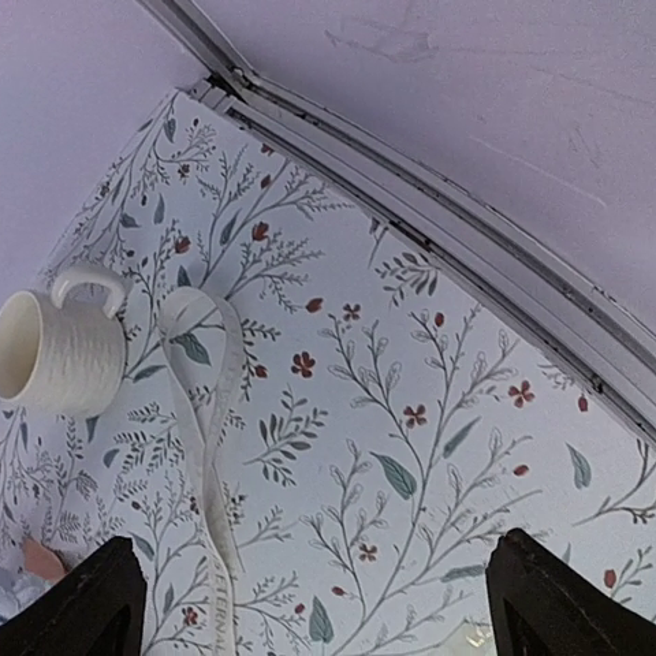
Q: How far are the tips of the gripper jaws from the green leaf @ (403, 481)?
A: Roughly 173 mm
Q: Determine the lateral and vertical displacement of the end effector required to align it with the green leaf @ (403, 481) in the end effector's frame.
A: Right by 53 mm and down by 102 mm
